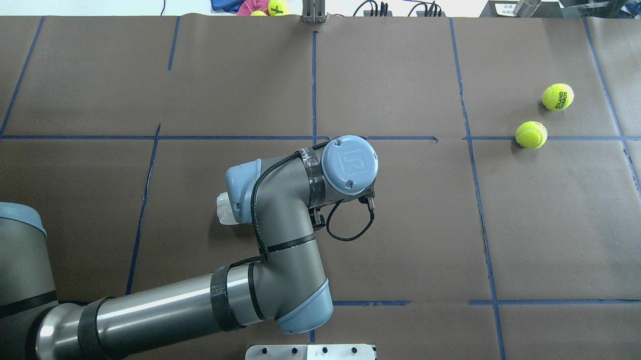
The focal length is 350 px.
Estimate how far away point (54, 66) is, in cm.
97.2
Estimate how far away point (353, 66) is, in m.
0.979
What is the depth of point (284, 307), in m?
0.423
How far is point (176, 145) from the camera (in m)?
0.889
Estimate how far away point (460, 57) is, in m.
0.989
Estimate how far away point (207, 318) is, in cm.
42.2
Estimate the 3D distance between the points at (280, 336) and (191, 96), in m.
0.643
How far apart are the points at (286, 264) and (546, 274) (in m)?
0.668
